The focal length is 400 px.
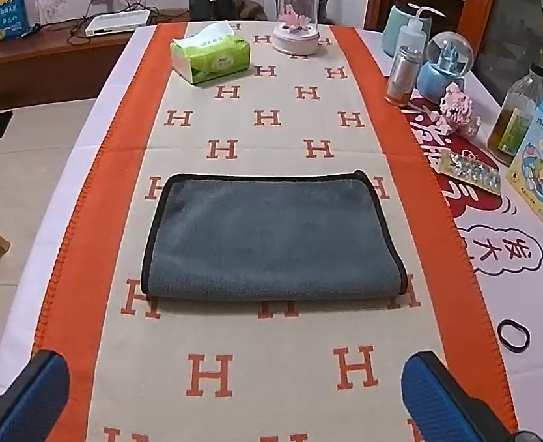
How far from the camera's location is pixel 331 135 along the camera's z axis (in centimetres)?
64.7

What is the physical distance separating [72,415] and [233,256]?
24.6cm

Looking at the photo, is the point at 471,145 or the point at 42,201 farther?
the point at 42,201

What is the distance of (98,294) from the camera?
42.0 cm

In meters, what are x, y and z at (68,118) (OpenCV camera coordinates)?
(-1.058, -0.558, 1.878)

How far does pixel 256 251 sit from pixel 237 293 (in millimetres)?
61

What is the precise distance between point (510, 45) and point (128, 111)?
0.883 m

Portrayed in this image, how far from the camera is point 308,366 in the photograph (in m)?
0.387

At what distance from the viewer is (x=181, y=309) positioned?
418 millimetres

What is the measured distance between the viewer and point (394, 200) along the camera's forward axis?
1.831 feet

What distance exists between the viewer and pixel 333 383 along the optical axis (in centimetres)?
37.7

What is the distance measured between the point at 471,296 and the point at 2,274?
4.900 ft

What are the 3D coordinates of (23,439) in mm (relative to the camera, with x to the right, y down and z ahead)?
(-58, 51, 71)

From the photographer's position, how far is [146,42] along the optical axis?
0.868 metres

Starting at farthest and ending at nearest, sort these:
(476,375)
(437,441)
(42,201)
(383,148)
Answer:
(42,201)
(383,148)
(476,375)
(437,441)

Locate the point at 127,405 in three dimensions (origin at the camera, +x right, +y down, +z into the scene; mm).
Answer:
(-136, 178, 340)

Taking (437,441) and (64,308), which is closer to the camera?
(437,441)

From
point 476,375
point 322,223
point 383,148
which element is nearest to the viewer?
point 476,375

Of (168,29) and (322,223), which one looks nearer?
(322,223)

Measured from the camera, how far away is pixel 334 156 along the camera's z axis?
24.05 inches

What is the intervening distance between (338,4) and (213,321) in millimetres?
2050

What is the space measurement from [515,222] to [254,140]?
443mm

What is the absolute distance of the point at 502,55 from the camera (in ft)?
2.720
